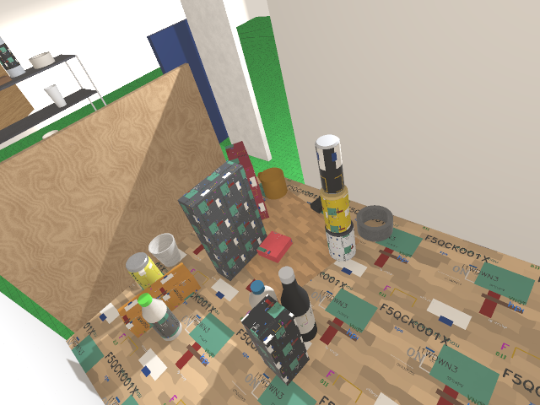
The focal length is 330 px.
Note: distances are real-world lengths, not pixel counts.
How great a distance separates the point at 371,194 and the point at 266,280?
2.086ft

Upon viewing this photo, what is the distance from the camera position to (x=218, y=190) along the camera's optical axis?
0.800 meters

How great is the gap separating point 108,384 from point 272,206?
68.2 centimetres

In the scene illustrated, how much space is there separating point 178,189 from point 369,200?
2.601 ft

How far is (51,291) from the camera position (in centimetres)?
111.5

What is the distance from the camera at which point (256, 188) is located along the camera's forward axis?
1.017 meters

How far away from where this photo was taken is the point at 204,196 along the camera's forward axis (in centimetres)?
77.3

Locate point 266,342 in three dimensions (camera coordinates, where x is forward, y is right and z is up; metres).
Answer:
(0.579, -0.007, -0.247)

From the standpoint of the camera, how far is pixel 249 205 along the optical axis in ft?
2.957

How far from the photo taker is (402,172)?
3.768 ft

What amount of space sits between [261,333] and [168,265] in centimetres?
53.7

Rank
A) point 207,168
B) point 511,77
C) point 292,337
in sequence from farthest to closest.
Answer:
point 207,168
point 511,77
point 292,337

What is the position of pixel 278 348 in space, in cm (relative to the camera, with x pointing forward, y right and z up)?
(61.1, 1.5, -27.3)

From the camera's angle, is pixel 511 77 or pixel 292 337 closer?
pixel 292 337

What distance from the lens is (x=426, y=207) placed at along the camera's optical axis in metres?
1.178

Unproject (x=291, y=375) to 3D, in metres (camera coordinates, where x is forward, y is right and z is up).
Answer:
(0.694, 0.046, -0.366)

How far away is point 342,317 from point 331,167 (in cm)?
36.2

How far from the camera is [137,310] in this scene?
2.811 feet

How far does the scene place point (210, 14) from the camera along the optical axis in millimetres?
1927

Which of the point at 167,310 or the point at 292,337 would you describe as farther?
the point at 167,310

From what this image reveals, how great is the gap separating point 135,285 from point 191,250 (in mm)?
199

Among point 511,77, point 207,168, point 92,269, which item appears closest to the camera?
point 511,77
